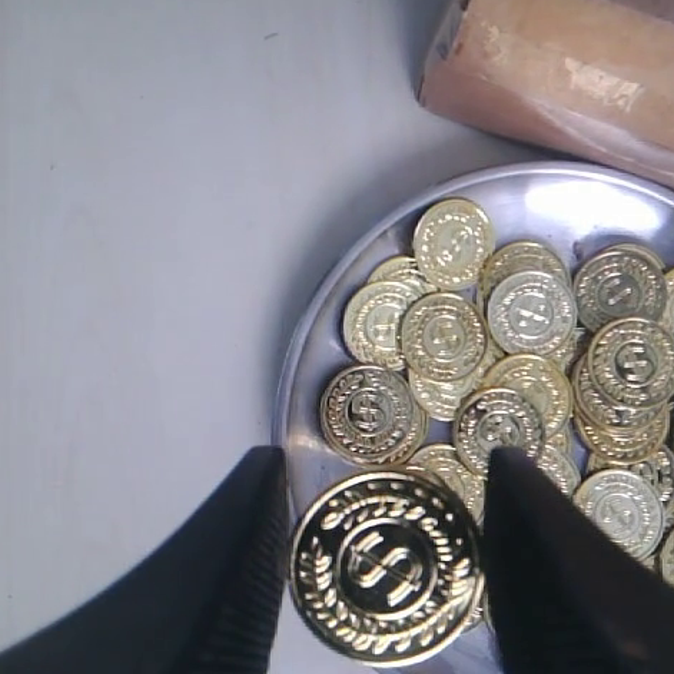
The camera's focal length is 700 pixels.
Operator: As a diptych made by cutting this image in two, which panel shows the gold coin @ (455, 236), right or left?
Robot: right
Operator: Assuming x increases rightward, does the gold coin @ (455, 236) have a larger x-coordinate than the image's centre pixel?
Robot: yes
